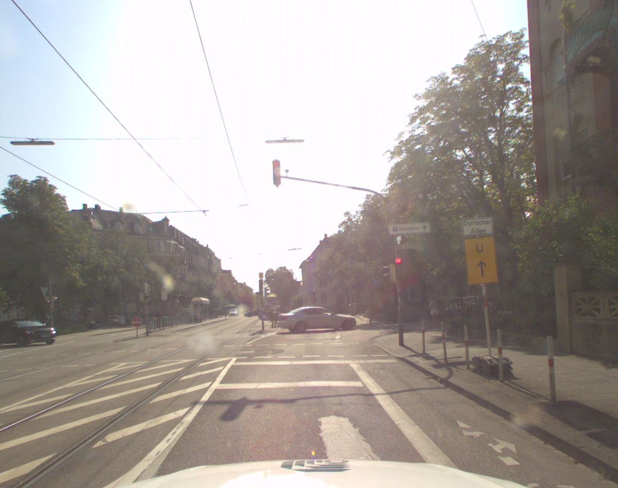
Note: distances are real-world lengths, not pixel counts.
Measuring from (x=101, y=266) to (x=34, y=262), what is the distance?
707cm

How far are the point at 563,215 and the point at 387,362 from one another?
17.6 feet

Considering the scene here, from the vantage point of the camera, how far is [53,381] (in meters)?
9.49

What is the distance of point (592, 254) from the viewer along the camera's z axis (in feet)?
29.4

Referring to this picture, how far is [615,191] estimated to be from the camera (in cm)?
1285

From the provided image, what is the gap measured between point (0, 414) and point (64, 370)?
18.9 feet

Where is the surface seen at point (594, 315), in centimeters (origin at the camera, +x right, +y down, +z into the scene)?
(612, 154, 874)

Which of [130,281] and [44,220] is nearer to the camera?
[44,220]

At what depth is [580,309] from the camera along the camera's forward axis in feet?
30.1

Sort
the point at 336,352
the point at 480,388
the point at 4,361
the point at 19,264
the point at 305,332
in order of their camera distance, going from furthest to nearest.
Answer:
the point at 19,264 → the point at 305,332 → the point at 4,361 → the point at 336,352 → the point at 480,388

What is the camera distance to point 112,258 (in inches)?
2029

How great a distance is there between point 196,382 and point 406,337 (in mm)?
11250

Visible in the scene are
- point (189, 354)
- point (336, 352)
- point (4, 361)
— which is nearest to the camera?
point (336, 352)

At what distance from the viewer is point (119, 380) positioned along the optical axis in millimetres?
8996

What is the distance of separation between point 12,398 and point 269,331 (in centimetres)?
1878

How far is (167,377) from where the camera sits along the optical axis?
9203 millimetres

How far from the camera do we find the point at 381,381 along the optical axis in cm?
812

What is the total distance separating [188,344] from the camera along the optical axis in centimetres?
1842

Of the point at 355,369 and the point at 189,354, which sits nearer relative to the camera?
the point at 355,369

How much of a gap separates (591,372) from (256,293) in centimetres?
2160

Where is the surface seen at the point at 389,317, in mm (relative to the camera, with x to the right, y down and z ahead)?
(6161, 5685, 31325)

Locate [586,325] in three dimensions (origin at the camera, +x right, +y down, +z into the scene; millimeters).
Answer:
(5994, 1760, 8773)

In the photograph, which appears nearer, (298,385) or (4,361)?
(298,385)
